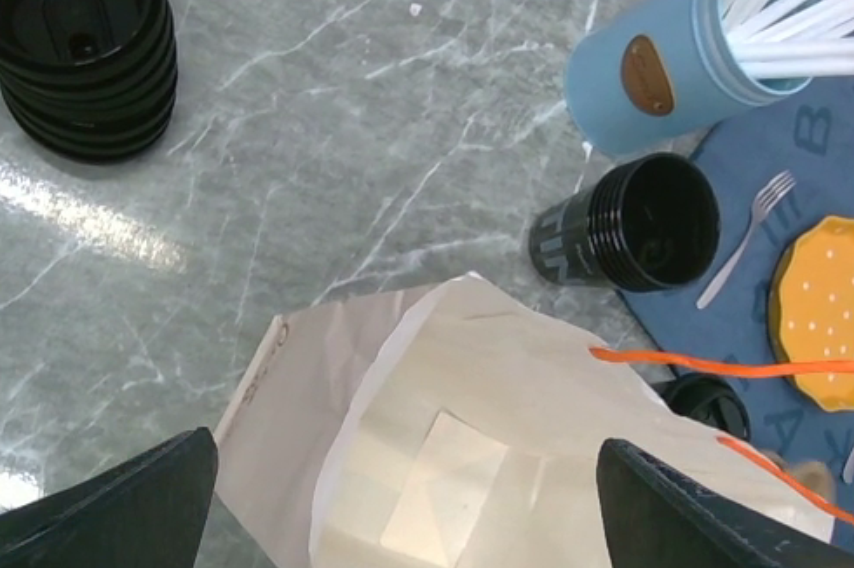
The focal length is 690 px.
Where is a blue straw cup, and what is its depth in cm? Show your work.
Position in the image: (652, 77)
Endpoints: (638, 7), (704, 125)
Size in pixels = √((704 - 638)² + (125 - 7)²) = 135 px
True size ≈ 9.7 cm
Depth = focal length · true size / size in pixels = 690 · 9.7 / 135 = 49.6 cm
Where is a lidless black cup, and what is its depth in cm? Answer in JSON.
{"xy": [72, 23], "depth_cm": 33.0}
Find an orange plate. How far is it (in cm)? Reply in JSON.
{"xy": [835, 286], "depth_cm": 69.4}
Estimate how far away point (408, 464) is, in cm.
50.3
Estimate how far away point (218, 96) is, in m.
0.440
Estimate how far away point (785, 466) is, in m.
0.668
